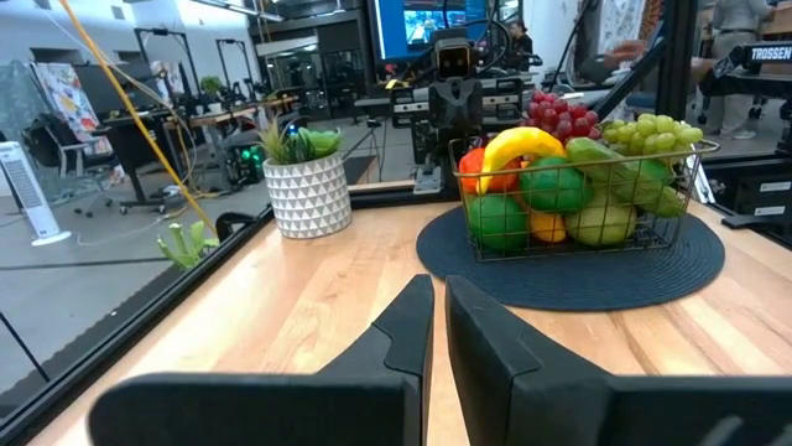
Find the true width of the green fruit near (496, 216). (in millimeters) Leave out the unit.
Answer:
71
